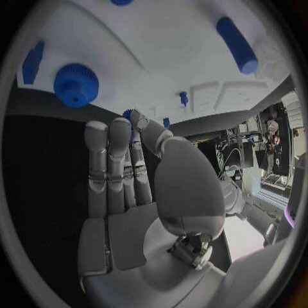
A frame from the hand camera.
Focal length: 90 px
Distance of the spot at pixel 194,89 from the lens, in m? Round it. 0.12 m.
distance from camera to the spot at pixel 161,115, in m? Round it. 0.23 m.
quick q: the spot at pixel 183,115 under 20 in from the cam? Yes.
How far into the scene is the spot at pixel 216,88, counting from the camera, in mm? 113 mm.
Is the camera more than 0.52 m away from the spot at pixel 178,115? No.
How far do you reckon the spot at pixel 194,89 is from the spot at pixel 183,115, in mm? 124 mm.
